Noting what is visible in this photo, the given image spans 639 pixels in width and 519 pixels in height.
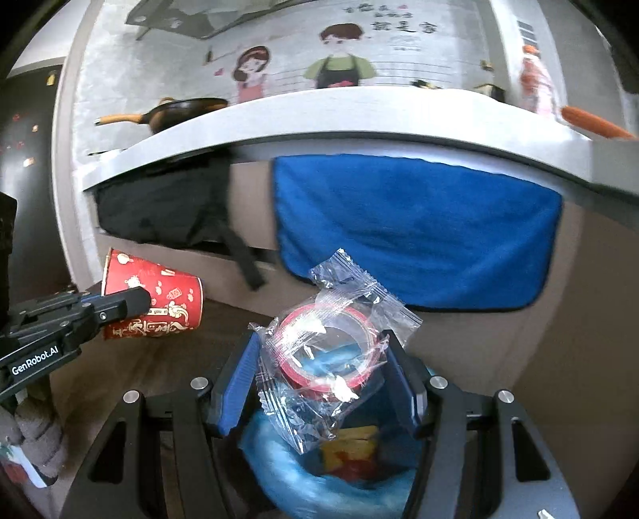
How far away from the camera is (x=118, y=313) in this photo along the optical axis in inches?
4.52

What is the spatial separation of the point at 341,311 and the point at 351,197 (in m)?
0.181

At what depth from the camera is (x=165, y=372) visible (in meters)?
0.276

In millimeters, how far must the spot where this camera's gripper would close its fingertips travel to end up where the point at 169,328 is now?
119

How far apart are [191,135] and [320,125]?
215 mm

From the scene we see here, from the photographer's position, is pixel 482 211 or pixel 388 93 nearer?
pixel 388 93

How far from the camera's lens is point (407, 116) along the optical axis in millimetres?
198

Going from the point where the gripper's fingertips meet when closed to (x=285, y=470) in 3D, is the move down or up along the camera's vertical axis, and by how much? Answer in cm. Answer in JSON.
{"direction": "down", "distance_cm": 14.7}

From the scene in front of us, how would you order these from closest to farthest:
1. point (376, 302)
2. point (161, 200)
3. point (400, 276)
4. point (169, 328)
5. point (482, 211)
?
point (376, 302)
point (169, 328)
point (482, 211)
point (400, 276)
point (161, 200)

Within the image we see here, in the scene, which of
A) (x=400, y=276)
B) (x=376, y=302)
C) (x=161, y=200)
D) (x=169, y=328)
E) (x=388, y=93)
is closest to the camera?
(x=376, y=302)

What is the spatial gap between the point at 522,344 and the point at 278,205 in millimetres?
400

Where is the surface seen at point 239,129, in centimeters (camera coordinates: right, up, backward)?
(-10.2, 18.4, -27.1)

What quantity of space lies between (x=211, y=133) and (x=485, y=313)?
0.447 meters

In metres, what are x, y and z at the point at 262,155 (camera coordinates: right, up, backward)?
(-0.077, 0.160, -0.310)

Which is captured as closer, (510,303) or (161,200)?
(510,303)

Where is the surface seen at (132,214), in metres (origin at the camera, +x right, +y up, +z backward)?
(-0.446, 0.135, -0.455)

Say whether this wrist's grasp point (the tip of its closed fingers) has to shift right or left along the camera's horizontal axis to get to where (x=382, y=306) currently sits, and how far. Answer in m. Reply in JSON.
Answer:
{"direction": "right", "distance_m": 0.036}

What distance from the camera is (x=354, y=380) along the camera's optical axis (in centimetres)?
9.6

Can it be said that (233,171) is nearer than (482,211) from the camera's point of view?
No

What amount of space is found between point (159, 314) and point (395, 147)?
11.01 inches

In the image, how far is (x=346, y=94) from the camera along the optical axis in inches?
8.23

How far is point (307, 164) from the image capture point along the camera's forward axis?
27.5cm

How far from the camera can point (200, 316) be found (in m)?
0.176

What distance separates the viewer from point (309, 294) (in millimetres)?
356

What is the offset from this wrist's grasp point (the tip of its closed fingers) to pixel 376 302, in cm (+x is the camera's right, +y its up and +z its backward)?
(3.3, 1.8, -1.0)

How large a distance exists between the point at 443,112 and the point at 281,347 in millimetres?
248

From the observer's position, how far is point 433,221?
9.52 inches
